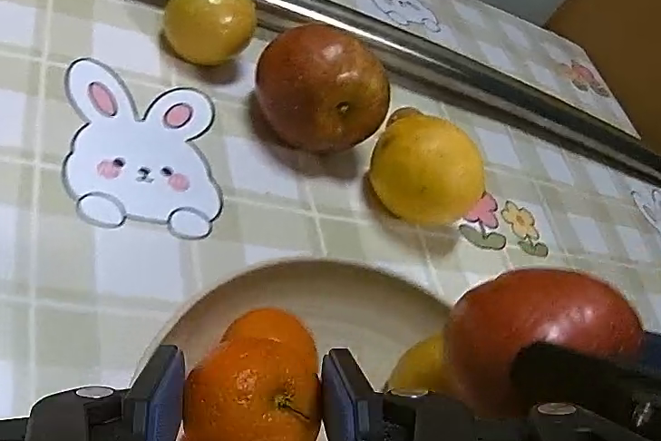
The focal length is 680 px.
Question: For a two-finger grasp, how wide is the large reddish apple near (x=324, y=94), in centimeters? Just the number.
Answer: 5.6

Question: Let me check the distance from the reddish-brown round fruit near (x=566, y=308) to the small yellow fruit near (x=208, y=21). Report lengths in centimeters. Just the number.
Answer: 20.4

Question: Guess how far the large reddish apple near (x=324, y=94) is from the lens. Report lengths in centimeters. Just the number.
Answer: 29.1

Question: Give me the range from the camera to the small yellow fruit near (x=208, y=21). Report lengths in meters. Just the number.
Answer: 0.308

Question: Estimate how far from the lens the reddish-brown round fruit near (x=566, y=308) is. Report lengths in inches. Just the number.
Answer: 7.2

